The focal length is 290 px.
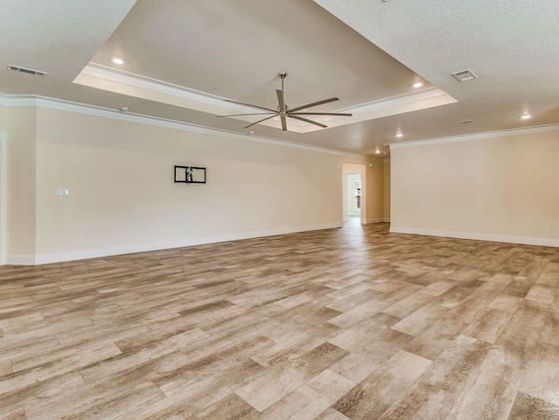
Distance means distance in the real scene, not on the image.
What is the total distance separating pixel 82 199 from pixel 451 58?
19.6ft

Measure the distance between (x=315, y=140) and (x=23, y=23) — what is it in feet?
21.4

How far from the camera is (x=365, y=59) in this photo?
13.1ft

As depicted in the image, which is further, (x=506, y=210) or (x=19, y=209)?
(x=506, y=210)

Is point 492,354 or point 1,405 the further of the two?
point 492,354

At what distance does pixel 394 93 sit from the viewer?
537cm

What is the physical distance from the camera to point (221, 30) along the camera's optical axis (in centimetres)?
329

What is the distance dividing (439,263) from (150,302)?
14.7ft

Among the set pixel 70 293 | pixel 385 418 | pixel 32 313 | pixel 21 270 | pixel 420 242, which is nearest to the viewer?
pixel 385 418

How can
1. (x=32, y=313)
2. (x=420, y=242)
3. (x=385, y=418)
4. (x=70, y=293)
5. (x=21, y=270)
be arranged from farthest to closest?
1. (x=420, y=242)
2. (x=21, y=270)
3. (x=70, y=293)
4. (x=32, y=313)
5. (x=385, y=418)

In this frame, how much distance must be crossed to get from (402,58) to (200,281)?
3.68 m

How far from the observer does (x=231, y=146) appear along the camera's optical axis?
7319 mm

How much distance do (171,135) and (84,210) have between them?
7.44 ft

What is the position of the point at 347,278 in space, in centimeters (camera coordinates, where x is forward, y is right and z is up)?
(402, 92, -94)

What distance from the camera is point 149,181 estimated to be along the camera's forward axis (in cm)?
596

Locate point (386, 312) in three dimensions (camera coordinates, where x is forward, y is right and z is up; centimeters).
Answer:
(289, 104, -100)

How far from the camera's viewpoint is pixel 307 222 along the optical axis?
9.29 m

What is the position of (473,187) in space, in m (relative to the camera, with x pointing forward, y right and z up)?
(7.72, 5.00, 0.58)

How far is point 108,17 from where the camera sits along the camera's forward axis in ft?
8.56

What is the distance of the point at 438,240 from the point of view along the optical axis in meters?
7.53

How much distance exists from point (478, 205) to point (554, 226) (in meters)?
1.48

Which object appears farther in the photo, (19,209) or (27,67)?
(19,209)

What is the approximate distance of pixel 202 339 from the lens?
232 cm
